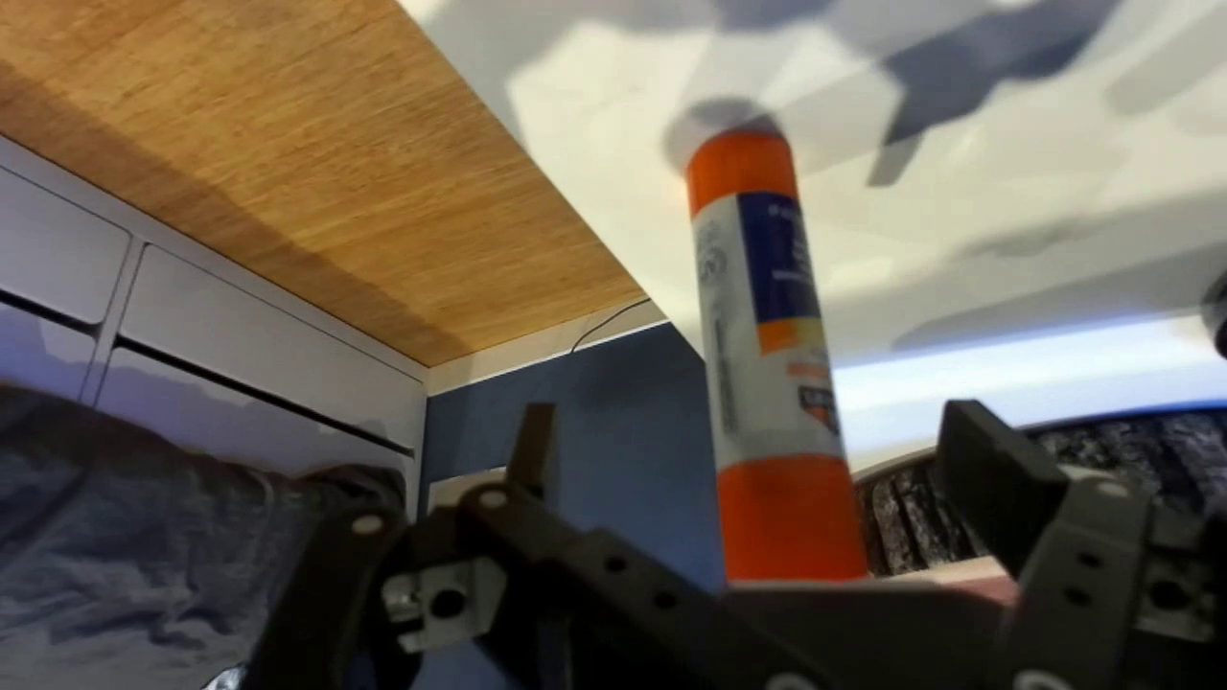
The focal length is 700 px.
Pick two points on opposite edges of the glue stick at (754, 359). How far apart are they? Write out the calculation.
True size: about 2.5 cm
Endpoints: (705, 365), (826, 351)
Size in the image = sqrt((826 - 705)^2 + (365 - 351)^2) = 122 px
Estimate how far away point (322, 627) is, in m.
0.09
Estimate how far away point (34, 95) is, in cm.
106.4
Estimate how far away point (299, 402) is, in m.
1.54
